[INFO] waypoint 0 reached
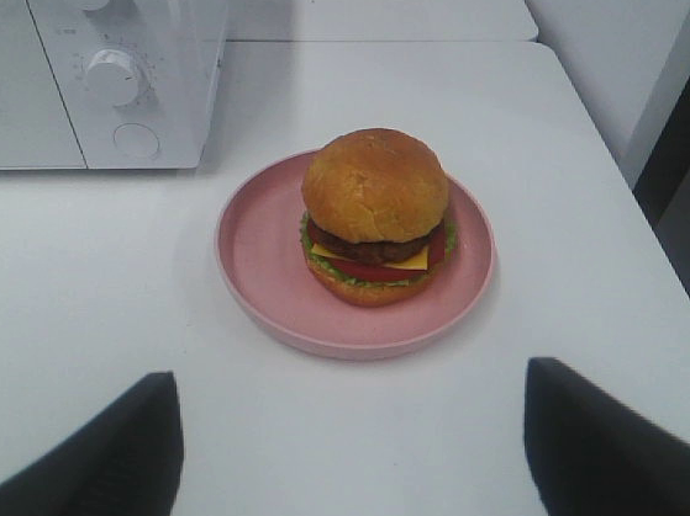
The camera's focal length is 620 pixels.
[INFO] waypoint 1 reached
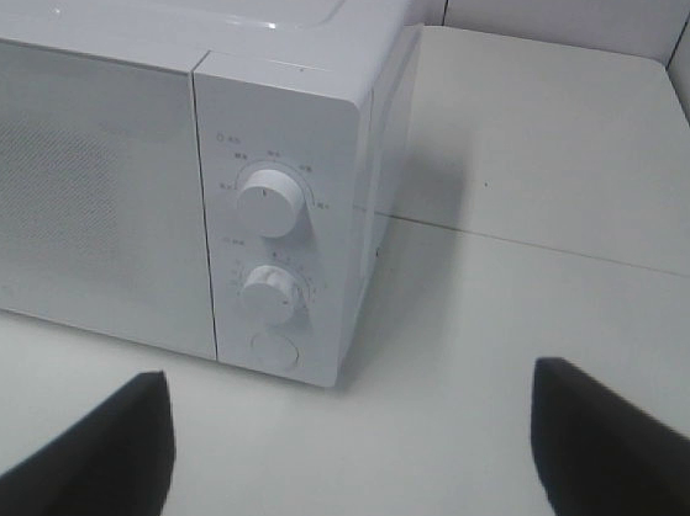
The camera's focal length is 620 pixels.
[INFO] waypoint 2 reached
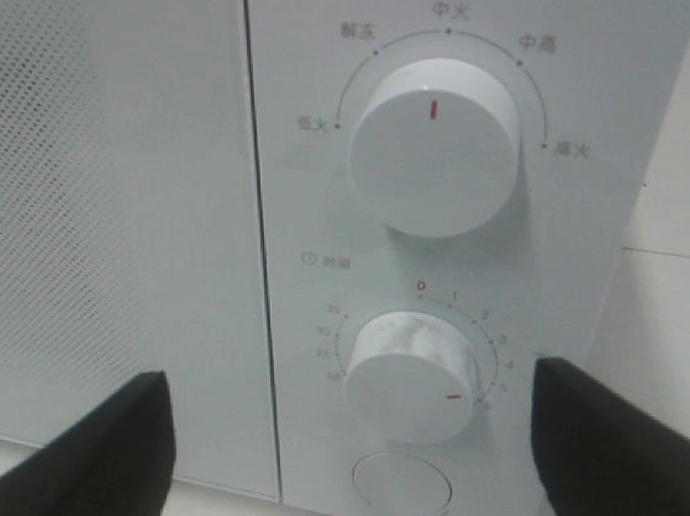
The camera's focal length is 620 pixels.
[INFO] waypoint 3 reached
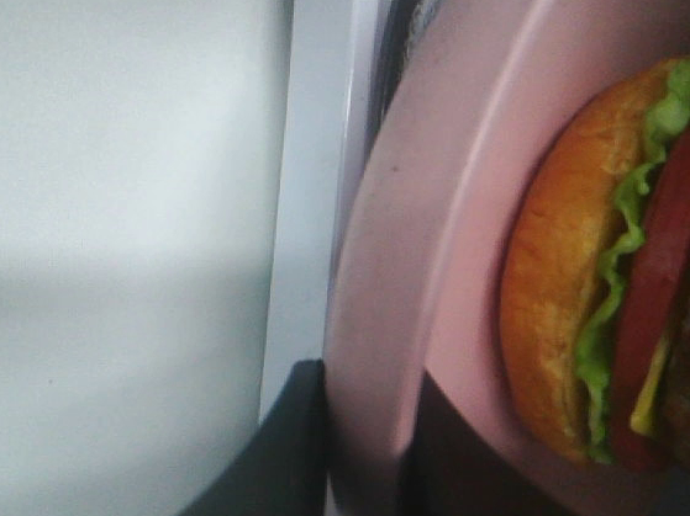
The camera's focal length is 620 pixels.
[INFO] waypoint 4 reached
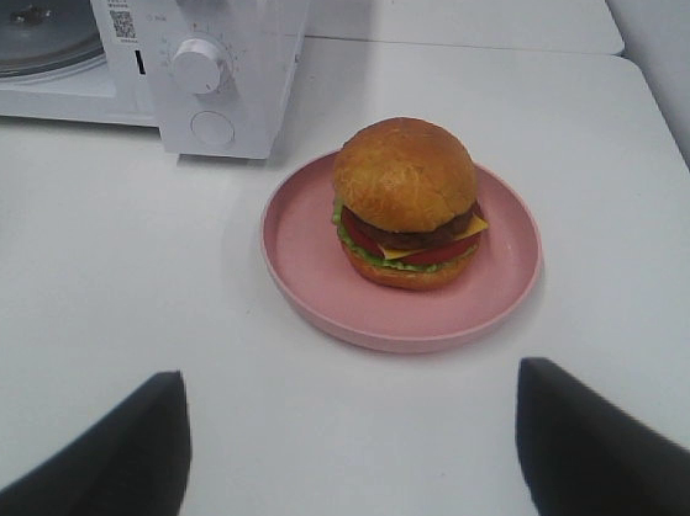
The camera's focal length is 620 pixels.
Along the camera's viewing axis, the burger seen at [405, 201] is 40.2 cm out.
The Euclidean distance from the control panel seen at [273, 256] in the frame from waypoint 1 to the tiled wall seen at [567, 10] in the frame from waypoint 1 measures 85.3 cm.
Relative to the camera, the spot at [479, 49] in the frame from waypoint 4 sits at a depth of 69.6 cm.
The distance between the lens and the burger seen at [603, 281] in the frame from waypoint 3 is 14.3 cm.
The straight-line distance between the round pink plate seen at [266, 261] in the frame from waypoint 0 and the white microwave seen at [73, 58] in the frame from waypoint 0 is 19.9 cm.
